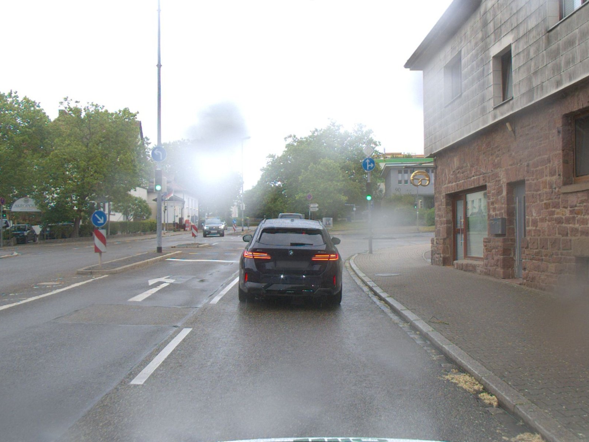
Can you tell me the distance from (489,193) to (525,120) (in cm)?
239

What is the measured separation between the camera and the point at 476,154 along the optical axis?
1494 centimetres

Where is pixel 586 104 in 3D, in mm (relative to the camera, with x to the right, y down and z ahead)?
(4850, -1837, 9738)

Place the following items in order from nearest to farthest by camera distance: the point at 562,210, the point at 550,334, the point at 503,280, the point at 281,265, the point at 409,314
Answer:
the point at 550,334 < the point at 409,314 < the point at 281,265 < the point at 562,210 < the point at 503,280

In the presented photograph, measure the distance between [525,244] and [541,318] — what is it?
3.88 meters

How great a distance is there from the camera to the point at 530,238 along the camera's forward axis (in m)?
11.7

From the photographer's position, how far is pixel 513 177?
1282cm

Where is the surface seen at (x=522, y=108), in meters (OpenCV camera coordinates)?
(4.52, -2.12, 11.67)

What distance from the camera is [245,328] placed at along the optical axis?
8.52 meters

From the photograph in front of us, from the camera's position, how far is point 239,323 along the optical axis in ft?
29.5

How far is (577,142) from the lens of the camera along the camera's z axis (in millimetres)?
10488

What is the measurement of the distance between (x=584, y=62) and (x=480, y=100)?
4.62 metres

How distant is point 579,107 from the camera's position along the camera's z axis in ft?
32.9

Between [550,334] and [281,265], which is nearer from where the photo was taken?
[550,334]

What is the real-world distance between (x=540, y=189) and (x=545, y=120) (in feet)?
4.16

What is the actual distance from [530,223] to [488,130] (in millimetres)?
2848

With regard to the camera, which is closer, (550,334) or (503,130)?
(550,334)

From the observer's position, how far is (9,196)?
53278mm

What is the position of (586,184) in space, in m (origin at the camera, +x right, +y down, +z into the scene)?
(4.82, -0.58, 9.68)

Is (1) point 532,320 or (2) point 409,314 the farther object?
(2) point 409,314

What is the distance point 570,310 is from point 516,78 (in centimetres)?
513

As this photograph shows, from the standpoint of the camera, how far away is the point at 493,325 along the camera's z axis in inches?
324

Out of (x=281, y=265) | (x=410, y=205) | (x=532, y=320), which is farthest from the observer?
(x=410, y=205)
